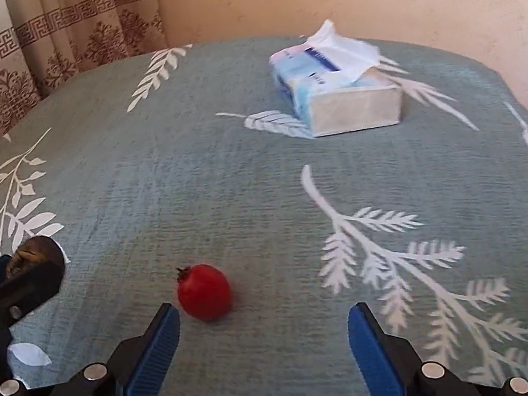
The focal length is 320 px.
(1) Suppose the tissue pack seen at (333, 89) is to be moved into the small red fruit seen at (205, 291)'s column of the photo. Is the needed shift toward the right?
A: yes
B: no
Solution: B
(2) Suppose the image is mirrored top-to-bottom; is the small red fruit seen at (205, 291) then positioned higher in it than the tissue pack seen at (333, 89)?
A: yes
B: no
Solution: A
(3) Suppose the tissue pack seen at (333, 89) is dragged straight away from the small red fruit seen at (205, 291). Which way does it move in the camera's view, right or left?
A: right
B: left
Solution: A
